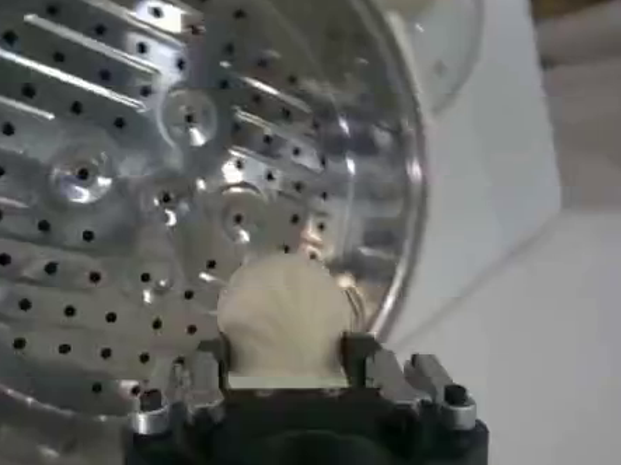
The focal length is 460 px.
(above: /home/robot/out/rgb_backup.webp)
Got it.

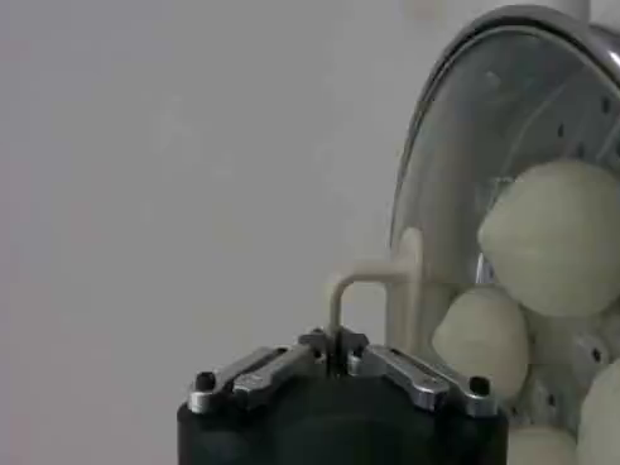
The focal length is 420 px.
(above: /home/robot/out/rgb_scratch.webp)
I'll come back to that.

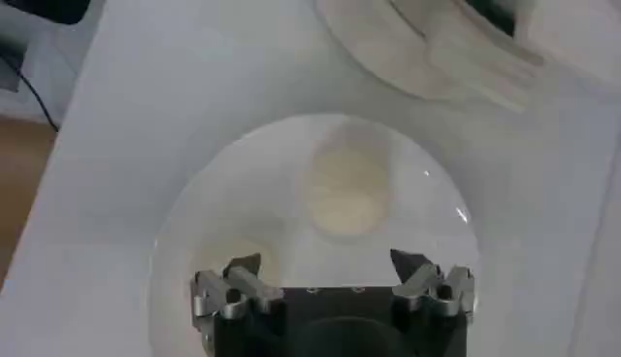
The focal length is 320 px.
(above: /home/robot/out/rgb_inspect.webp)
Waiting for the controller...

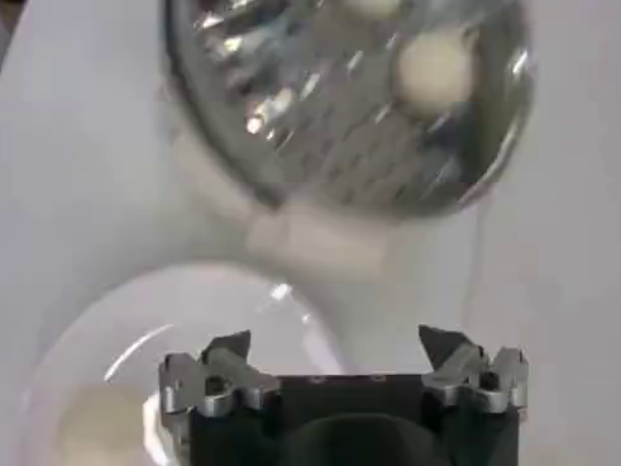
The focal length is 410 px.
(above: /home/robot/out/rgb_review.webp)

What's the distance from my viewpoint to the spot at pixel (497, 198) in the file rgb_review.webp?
61.2 centimeters
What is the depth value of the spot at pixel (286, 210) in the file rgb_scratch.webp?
51.6 centimeters
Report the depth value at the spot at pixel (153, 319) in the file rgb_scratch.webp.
52.5 centimeters
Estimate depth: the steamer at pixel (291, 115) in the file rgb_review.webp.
32.8 centimeters
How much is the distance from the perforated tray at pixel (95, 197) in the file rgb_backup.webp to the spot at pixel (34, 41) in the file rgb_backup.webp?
8.8 centimeters
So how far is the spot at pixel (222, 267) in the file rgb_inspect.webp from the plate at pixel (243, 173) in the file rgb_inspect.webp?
8.2 centimeters
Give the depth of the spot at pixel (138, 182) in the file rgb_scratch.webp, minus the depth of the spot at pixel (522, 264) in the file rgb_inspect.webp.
14.1 centimeters
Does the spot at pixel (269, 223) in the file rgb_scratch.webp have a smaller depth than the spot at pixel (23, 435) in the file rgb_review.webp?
No
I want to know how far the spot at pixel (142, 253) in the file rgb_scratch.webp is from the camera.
51.5 centimeters
